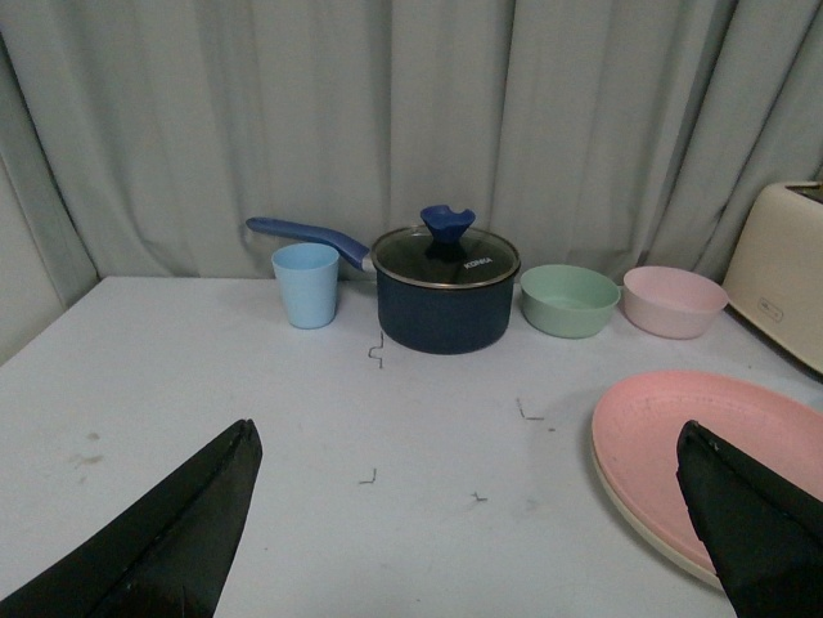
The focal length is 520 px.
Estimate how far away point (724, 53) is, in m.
0.551
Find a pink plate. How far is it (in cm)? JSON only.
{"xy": [641, 415], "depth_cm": 47.0}
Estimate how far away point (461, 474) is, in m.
0.426
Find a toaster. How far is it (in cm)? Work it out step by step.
Position in the image: (773, 283)
Endpoints: (772, 184), (772, 339)
Size in the image = 339 - 184 = 155 px
True size ≈ 18.6 cm
Depth = focal length × true size / size in the image = 520 × 18.6 / 155 = 62.4 cm
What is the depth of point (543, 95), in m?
0.561
